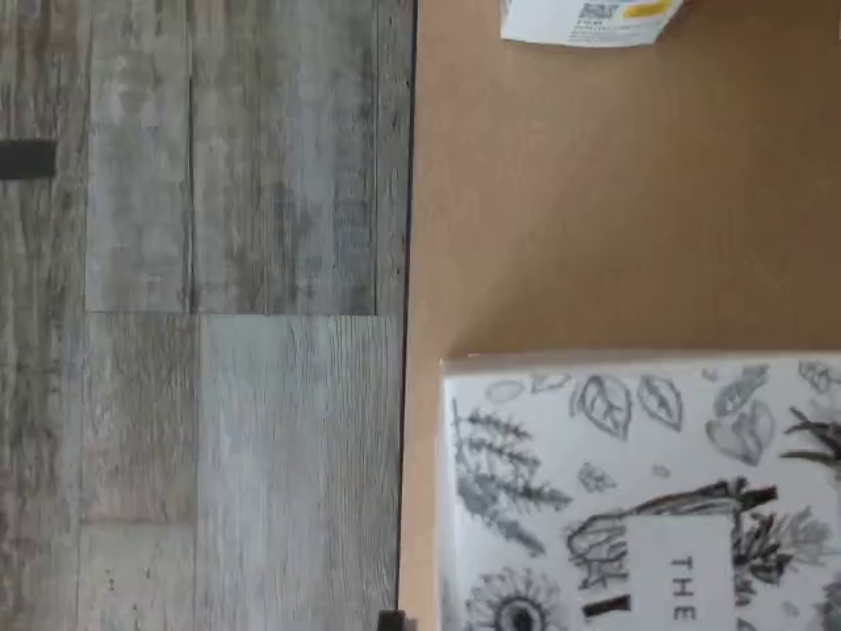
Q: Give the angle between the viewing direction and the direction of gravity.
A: 2°
